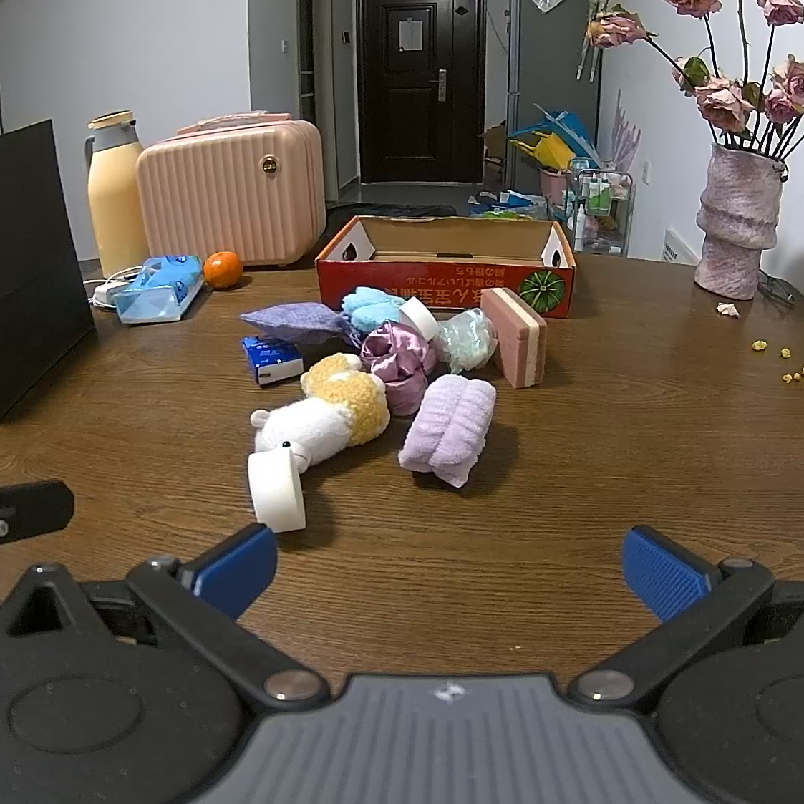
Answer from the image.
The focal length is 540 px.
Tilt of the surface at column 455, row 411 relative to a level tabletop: 18 deg
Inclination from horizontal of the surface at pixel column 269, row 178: 90 deg
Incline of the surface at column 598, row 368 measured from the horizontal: 0 deg
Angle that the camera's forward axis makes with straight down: 56 deg
